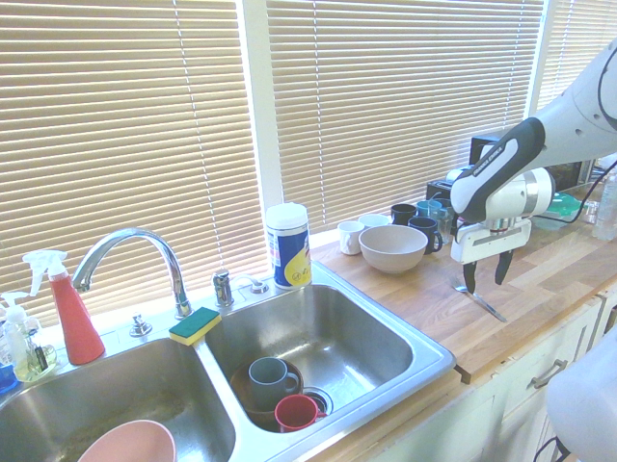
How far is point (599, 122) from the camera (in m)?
0.461
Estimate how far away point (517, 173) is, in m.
0.580
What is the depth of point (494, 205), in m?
0.673
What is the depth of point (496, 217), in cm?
69.5
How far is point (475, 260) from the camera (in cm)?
84.6
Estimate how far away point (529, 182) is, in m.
0.671
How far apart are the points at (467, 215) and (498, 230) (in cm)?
17.0
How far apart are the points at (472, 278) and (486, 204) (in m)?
0.258
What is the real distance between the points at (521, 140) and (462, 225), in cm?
28.8
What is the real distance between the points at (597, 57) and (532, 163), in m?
0.148
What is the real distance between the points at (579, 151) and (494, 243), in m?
0.361
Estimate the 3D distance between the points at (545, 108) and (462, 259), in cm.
37.2
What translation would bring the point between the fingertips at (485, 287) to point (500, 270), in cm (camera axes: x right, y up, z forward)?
3.4, 4.0, -0.6
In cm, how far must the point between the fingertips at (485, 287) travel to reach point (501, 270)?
5.4
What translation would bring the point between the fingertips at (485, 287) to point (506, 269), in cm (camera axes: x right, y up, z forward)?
4.5, 4.3, -1.2
